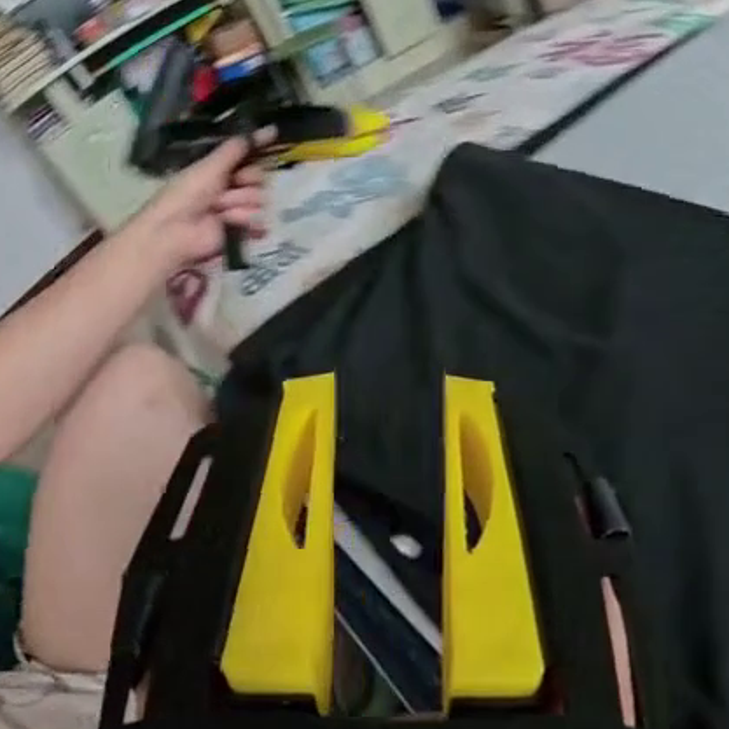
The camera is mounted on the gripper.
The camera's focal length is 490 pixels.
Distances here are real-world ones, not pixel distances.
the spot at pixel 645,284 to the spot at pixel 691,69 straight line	0.568 meters
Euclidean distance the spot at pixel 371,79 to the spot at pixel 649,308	2.902 meters
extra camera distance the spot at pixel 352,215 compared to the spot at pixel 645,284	0.308 meters
